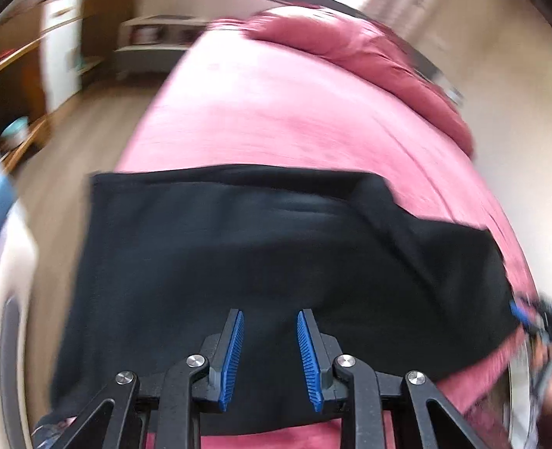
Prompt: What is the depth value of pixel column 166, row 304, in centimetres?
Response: About 14.4 centimetres

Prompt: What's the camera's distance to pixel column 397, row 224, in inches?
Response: About 10.0 inches

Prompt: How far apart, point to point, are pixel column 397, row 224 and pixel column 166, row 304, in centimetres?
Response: About 25.0 centimetres

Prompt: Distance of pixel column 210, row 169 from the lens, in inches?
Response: About 9.0 inches

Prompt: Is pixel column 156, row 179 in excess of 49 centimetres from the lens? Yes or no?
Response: No

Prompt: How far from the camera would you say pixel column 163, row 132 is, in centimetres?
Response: About 27.6 centimetres

